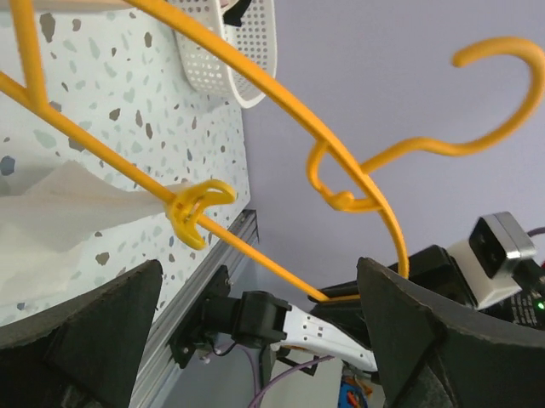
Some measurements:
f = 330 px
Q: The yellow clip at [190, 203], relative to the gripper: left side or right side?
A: left
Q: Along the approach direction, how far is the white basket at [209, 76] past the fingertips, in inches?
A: 14.7
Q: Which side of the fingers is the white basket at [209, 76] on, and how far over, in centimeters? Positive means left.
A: +8.7
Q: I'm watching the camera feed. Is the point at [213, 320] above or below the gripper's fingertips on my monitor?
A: below
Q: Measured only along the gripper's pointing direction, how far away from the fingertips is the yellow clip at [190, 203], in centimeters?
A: 3.7
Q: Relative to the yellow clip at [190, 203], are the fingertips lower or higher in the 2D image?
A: lower
